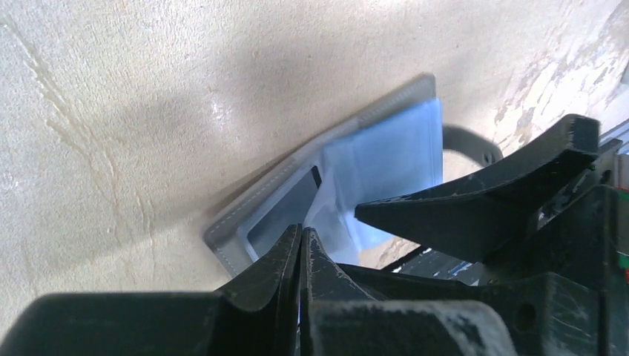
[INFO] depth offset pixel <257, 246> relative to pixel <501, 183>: 45 millimetres
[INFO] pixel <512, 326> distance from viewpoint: 90 millimetres
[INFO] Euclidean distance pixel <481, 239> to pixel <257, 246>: 118 millimetres
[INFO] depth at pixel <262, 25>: 130 millimetres
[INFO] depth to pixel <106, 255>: 139 millimetres
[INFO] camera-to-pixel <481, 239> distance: 161 millimetres
